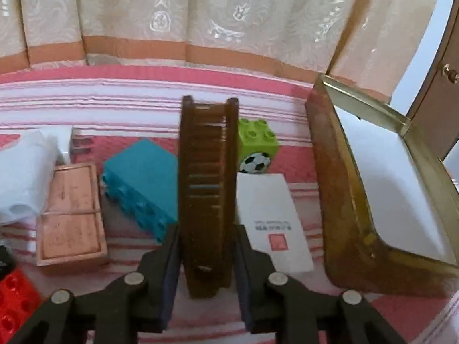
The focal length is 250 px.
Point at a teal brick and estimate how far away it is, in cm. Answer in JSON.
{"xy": [142, 183], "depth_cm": 13.6}
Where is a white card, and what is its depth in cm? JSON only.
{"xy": [273, 217], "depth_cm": 14.3}
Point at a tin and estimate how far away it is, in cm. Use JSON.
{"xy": [340, 209], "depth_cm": 15.6}
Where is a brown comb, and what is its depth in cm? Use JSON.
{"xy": [208, 186], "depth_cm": 9.5}
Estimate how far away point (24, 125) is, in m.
0.196
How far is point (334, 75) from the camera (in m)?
0.406
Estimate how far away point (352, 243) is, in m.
0.128
